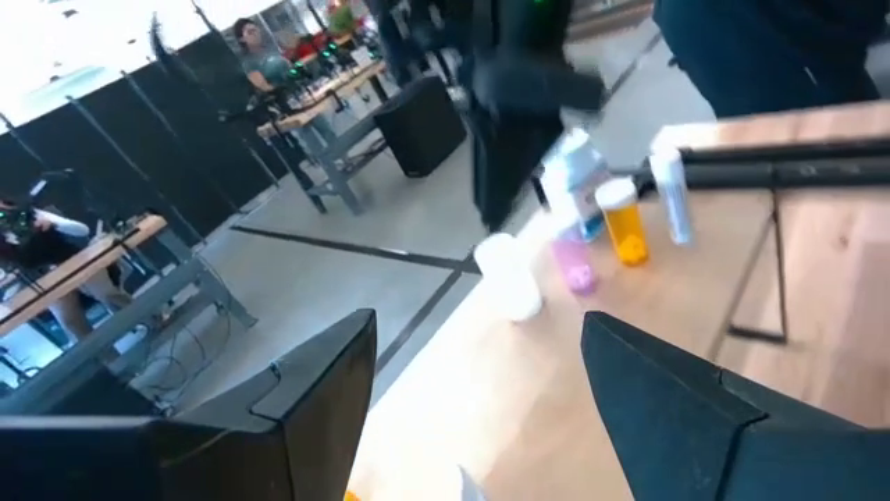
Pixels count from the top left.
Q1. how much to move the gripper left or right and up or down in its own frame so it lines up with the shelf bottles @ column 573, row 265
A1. 3.5 in right, 2.9 in down

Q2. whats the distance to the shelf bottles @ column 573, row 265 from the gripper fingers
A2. Roughly 10.3 in

